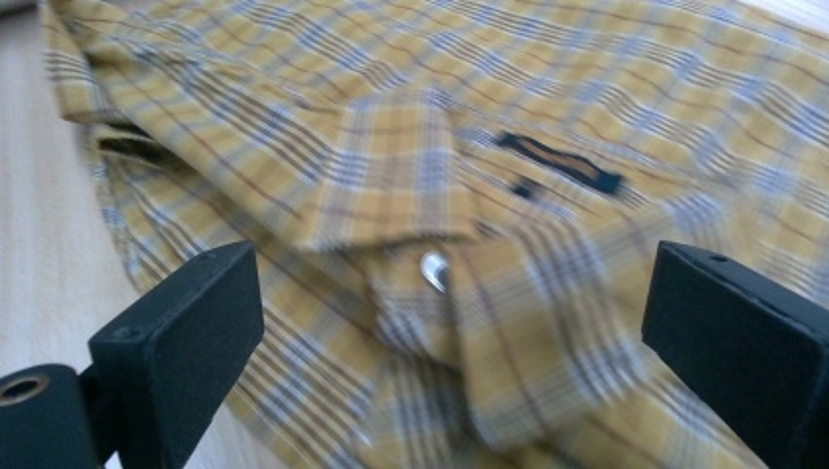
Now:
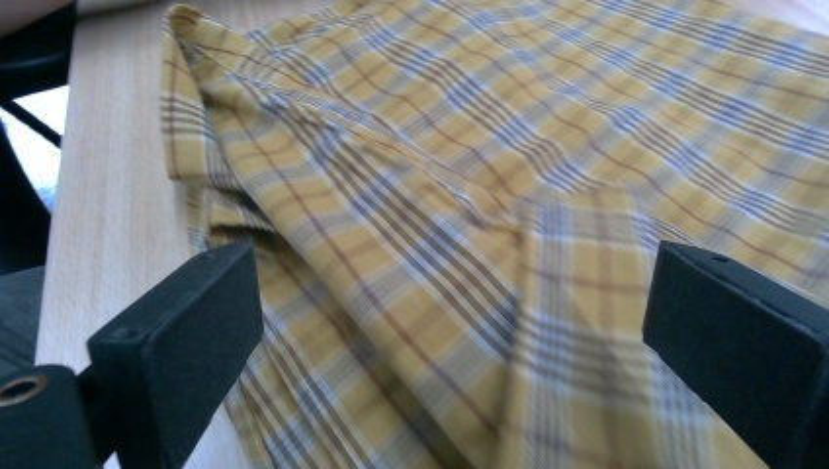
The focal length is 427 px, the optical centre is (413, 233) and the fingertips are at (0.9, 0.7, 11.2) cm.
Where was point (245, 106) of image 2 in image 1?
[123, 59]
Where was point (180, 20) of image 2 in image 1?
[59, 1]
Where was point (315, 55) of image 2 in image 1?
[188, 23]
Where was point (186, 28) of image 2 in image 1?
[65, 6]
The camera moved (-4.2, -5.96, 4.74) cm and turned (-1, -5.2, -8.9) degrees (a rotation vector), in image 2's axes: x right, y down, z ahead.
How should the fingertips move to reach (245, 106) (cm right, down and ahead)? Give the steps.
Match in image 1: (123, 59)
Lens distortion: small
Without the rotation = (123, 59) rotated by (1, 5.2, 8.9) degrees = (203, 21)
Parallax in y = 21 - 106 = -85 px
Pixels from centre = 21 - 233 = -212 px
Depth = (focal length * move down - pixels from centre * move ahead) / parallax = (427 * (-5.96) - (-212) * 4.74) / (-85) = (-2544.92 - (-1004.88)) / (-85) = -1540.04 / (-85) = 18.1 cm
Right of the camera = (x - centre x) * depth / focal length = (245 - 413) * 18.1 / 427 = -7.1 cm
Down from the camera = (y - centre y) * depth / focal length = (106 - 233) * 18.1 / 427 = -5.4 cm
Offset = (right, down, depth) - fingertips = (-7.1, -5.4, 18.1) - (0.9, 0.7, 11.2) = (-8.0, -6.1, 6.9) cm
Between the fingers? no
